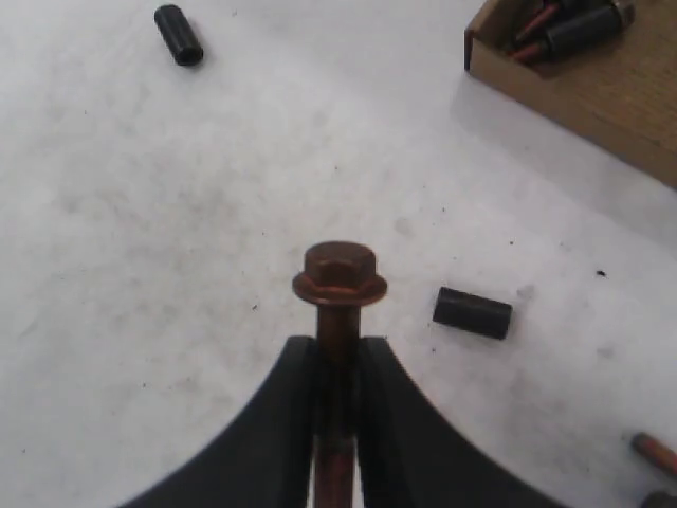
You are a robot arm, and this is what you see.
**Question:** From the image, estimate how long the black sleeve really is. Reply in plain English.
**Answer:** Based on the photo, the length of the black sleeve is estimated at 0.033 meters.

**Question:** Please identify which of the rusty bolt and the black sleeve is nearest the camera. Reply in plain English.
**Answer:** Of the rusty bolt and the black sleeve, the one in front from the camera's view is the rusty bolt.

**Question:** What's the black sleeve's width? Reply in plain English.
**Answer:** A gripper closing on the black sleeve needs an opening of about 0.018 meters.

